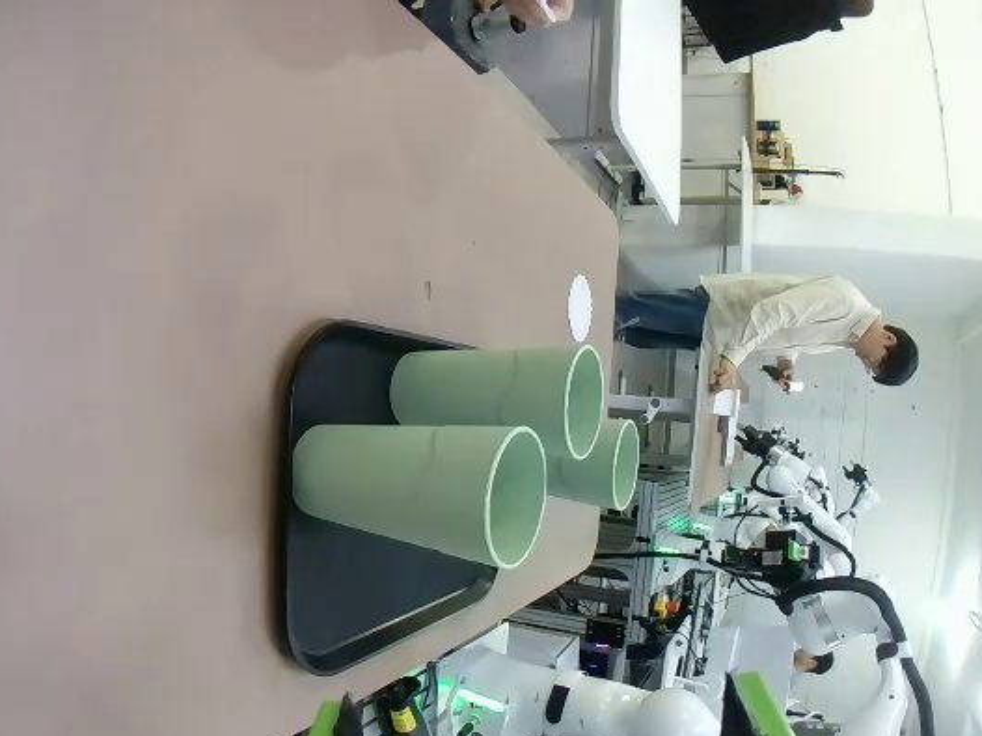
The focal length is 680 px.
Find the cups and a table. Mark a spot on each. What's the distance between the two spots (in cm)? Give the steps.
Cups: at (440, 489), depth ≈ 37.8 cm
Table: at (231, 226), depth ≈ 36.5 cm
Gap in the image plane ≈ 20.6 cm
Depth gap = 37.8 − 36.5 = 1.3 cm
Straight-line distance = √(gap in the image plane² + depth gap²) = √(20.6² + 1.3²) = 20.6 cm
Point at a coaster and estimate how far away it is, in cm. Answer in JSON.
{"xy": [584, 304], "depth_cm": 95.8}
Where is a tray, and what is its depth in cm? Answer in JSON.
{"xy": [356, 597], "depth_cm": 52.4}
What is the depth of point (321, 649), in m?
0.484
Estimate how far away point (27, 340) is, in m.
0.250
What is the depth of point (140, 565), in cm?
32.8
